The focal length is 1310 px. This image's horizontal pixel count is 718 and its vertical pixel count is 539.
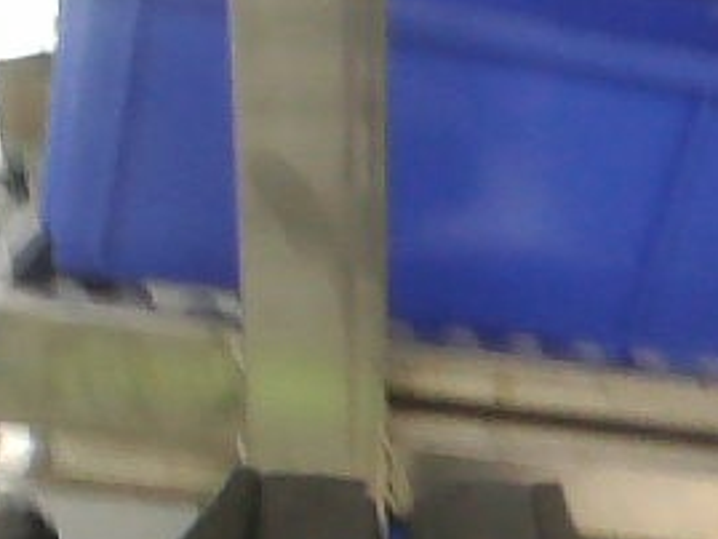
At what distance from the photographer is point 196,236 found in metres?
0.664

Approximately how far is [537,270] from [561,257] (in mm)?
15

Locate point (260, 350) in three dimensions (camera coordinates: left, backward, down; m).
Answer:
(0.045, -0.596, 0.037)

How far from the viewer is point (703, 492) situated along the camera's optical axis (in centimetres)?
63.5

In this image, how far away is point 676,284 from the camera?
2.374ft

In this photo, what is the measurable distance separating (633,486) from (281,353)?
18.2 centimetres

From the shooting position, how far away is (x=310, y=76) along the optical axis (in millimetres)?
550

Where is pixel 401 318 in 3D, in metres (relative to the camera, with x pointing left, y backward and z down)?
(-0.022, -0.707, 0.026)

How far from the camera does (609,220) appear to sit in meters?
0.703

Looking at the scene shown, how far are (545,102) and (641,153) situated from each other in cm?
6.1

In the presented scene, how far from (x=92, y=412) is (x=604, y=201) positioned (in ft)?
0.939

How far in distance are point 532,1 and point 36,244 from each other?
15.38 inches

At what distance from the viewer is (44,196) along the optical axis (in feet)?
2.184

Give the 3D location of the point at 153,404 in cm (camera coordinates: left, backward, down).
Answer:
(10.2, -64.9, 6.6)

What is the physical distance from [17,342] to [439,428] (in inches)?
8.14

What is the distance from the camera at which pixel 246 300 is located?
23.19 inches

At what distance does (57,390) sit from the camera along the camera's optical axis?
64.7 centimetres

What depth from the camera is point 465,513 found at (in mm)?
107
